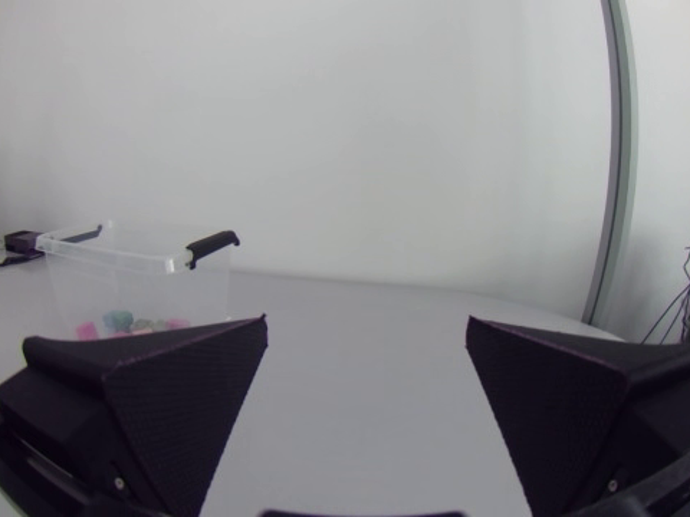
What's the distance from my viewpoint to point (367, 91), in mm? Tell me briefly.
The estimated depth of point (367, 91) from the camera is 702 millimeters.

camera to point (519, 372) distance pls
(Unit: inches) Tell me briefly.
Seen from the camera, point (519, 372) lies at a depth of 2.7 inches.

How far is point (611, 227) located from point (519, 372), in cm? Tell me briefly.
Point (611, 227) and point (519, 372) are 70.9 centimeters apart.

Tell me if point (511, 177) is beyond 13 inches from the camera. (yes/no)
yes

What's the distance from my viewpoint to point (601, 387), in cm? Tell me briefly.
Along the camera's viewing axis, point (601, 387) is 4.1 centimeters out.

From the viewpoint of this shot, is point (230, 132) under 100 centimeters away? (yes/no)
yes

